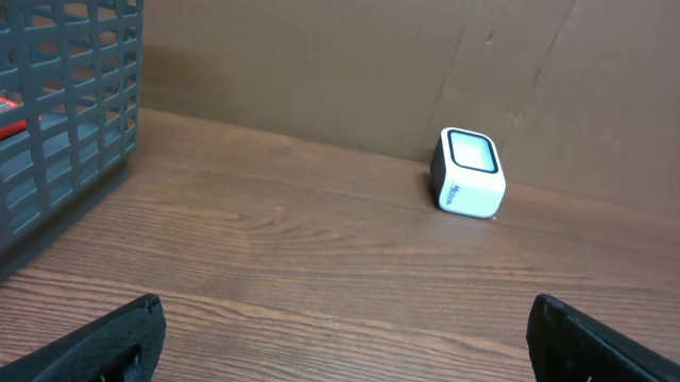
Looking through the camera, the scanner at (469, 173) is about 48 centimetres away.
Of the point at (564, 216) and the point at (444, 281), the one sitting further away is the point at (564, 216).
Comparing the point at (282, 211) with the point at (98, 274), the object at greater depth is the point at (282, 211).
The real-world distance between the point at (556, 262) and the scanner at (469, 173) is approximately 16 centimetres.
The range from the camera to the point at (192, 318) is 27 centimetres.
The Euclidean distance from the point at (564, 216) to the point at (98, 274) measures 64 centimetres.
